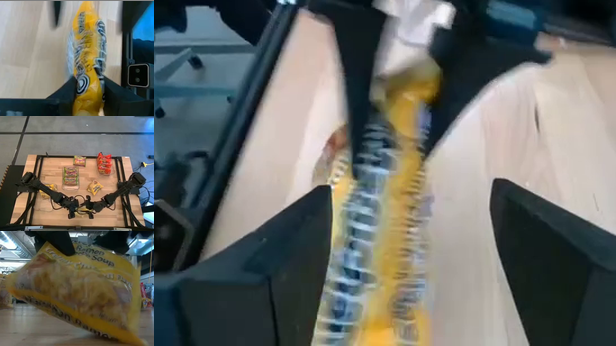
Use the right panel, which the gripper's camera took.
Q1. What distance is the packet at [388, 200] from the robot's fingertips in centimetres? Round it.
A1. 2 cm

